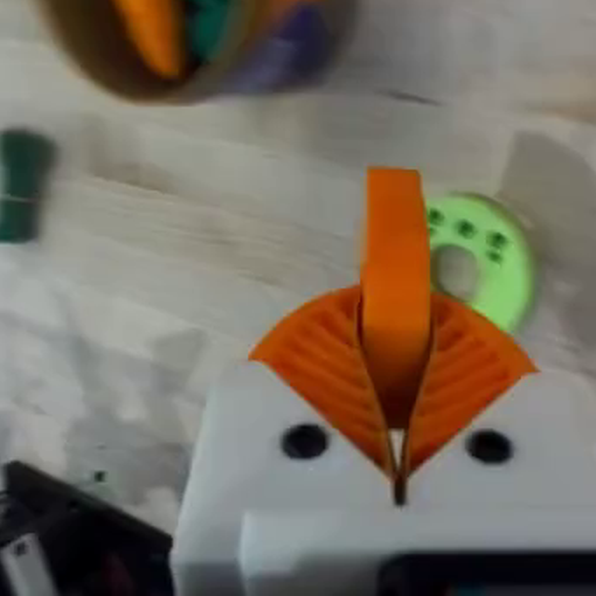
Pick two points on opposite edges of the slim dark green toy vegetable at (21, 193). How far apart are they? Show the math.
Actual span ~ 9.4 cm
Edge pixels: (17, 244), (27, 129)
Apparent span = sqrt((27 - 17)**2 + (244 - 129)**2) = 115 px
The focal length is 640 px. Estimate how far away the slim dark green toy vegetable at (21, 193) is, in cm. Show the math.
Depth = focal length * actual span / apparent span = 640 * 9.4 / 115 = 52.3 cm
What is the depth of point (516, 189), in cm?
36.0
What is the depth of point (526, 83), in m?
0.346
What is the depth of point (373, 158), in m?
0.391
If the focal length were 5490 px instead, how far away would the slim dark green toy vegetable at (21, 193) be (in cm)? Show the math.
Depth = focal length * actual span / apparent span = 5490 * 9.4 / 115 = 448.7 cm
